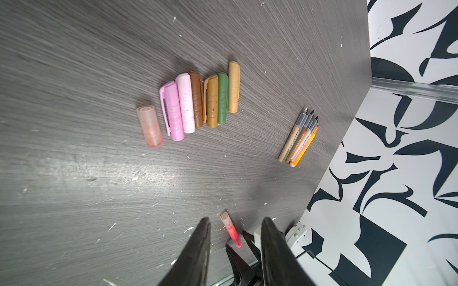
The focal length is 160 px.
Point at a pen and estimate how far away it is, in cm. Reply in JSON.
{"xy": [299, 121], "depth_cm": 35.0}
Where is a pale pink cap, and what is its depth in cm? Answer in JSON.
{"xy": [145, 111], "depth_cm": 14.4}
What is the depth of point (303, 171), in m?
0.502
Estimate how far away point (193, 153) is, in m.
0.212
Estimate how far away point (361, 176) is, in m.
0.645
